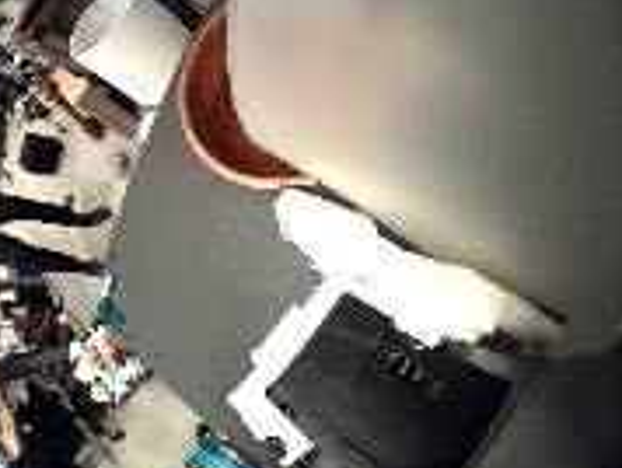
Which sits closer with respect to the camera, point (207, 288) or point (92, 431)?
point (207, 288)

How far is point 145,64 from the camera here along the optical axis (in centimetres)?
54.7

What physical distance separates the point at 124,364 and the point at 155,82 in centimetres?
131.0

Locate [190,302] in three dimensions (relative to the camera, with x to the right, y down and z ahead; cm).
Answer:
(-14.7, 8.9, 31.2)

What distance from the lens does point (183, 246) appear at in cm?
31.2

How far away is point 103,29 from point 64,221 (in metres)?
1.256

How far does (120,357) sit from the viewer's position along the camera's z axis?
106.3cm

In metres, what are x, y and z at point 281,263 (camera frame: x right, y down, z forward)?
(-0.030, 0.031, 0.282)

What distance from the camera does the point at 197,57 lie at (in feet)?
0.647

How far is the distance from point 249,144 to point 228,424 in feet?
1.133

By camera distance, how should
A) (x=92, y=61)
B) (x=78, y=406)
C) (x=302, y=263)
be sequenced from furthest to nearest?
(x=78, y=406), (x=92, y=61), (x=302, y=263)

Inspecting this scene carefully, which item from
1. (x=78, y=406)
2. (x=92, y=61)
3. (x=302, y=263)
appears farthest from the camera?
(x=78, y=406)

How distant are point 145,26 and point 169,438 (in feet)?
8.021

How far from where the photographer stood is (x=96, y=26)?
50.3 centimetres

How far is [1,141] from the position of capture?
1.995 meters

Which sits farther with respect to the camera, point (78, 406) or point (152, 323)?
point (78, 406)

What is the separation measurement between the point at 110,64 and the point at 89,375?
1.478 m

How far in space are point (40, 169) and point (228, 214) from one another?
2.783m

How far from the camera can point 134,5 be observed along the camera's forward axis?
421mm

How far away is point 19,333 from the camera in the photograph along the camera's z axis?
1634mm

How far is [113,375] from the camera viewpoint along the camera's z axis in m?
1.066

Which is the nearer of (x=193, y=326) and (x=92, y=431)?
(x=193, y=326)

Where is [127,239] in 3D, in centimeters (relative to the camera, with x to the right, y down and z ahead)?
(-26.8, 1.3, 33.8)
